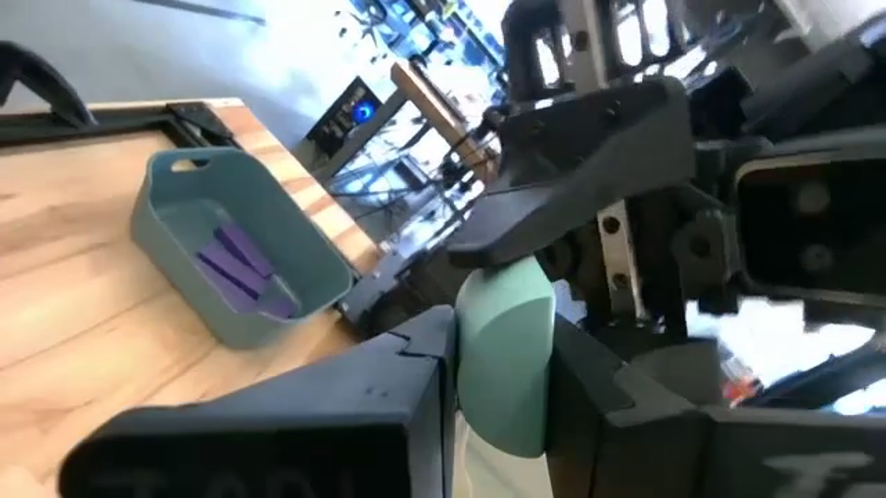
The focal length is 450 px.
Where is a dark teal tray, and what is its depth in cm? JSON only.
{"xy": [175, 208], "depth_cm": 46.4}
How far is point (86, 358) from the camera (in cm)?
32.9
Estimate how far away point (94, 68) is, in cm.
169.9
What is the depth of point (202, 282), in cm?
39.6
